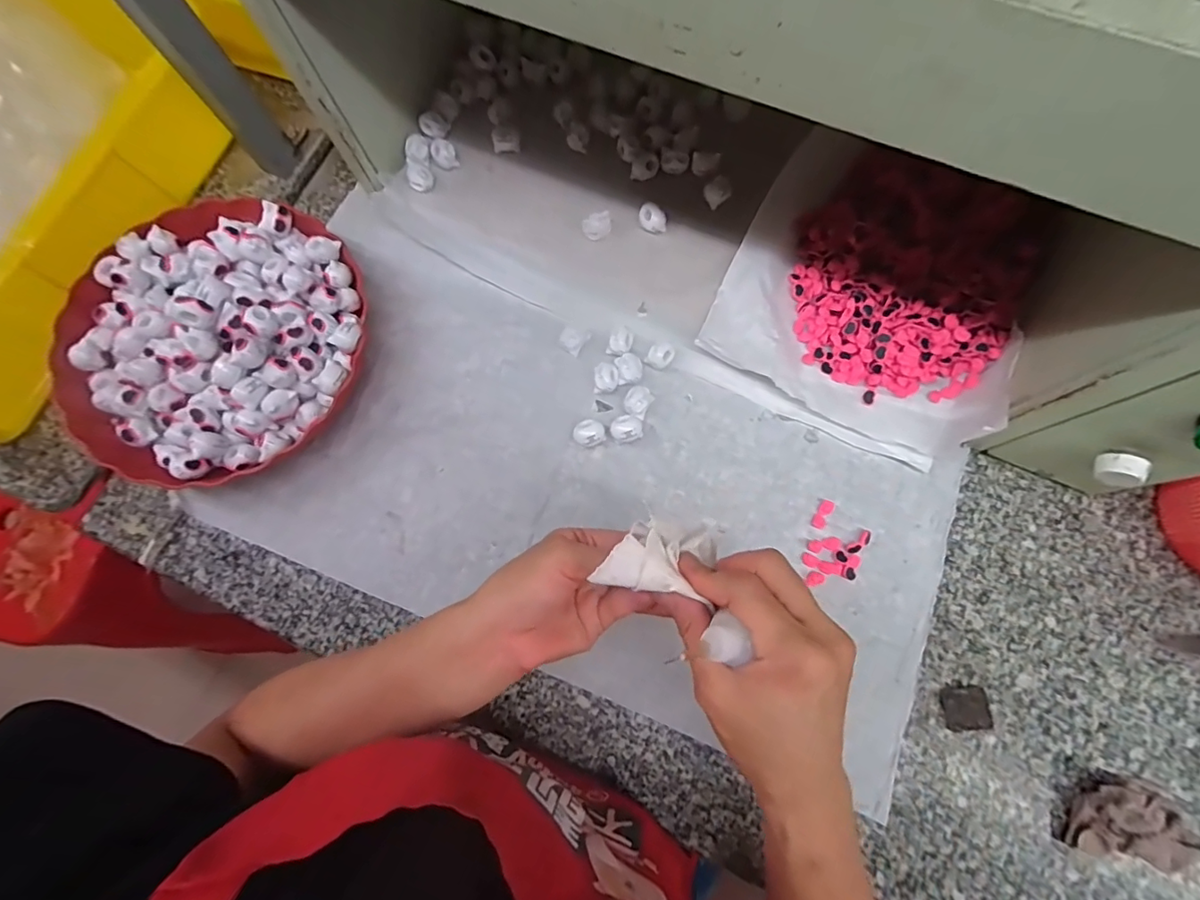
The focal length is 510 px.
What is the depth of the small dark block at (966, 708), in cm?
36.6
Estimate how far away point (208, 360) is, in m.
0.38
